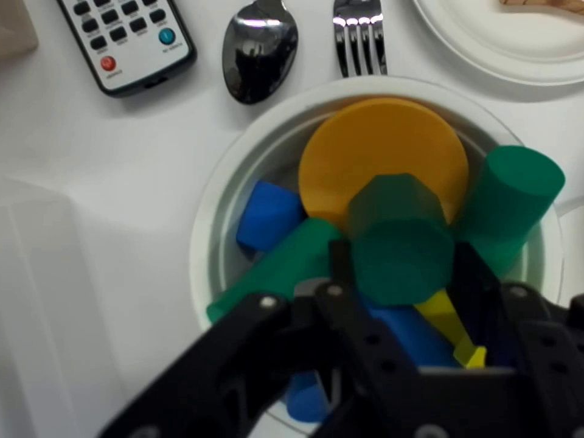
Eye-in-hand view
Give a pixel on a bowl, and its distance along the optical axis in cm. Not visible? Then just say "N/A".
(205, 225), 18 cm
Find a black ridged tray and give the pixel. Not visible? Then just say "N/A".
N/A
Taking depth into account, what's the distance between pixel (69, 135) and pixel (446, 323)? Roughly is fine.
about 21 cm
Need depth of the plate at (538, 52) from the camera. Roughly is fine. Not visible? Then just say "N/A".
about 23 cm
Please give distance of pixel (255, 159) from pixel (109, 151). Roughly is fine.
about 10 cm
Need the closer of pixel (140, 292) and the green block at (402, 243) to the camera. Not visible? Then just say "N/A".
the green block at (402, 243)
